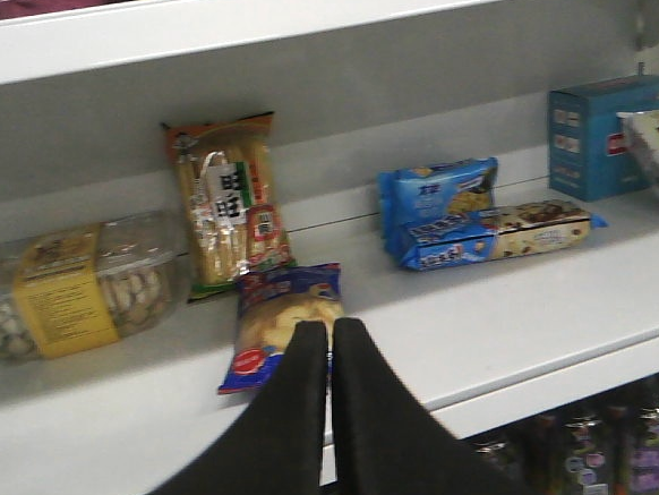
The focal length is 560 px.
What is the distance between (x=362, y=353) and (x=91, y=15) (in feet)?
0.889

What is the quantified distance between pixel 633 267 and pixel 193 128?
0.507 m

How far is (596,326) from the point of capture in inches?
20.49

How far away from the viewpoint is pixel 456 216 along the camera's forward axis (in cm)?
67.7

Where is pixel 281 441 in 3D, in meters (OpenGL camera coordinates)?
(-0.006, -0.025, -0.074)

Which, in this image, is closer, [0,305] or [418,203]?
[0,305]

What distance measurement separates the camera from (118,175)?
2.176ft

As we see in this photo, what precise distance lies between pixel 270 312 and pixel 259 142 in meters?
0.217

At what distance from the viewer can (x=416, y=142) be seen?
754mm

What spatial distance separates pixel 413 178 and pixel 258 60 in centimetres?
23.4

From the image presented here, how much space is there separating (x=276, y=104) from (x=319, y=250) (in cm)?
19.8

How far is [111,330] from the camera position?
0.587m

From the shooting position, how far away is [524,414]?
47.5 cm

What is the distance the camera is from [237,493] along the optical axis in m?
0.061

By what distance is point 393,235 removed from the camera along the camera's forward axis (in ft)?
2.277

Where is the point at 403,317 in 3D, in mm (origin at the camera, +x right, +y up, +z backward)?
(75, -71, -570)

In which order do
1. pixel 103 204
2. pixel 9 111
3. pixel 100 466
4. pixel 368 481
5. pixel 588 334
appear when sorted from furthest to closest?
pixel 103 204 > pixel 9 111 > pixel 588 334 > pixel 100 466 > pixel 368 481

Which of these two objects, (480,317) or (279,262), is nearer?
(480,317)

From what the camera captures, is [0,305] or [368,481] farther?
[0,305]

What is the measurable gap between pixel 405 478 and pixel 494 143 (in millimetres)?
780

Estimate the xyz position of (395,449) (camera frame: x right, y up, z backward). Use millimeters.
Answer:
(8, -25, -72)

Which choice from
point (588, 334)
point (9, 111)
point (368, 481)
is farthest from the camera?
point (9, 111)

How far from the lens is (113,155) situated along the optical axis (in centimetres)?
65.2
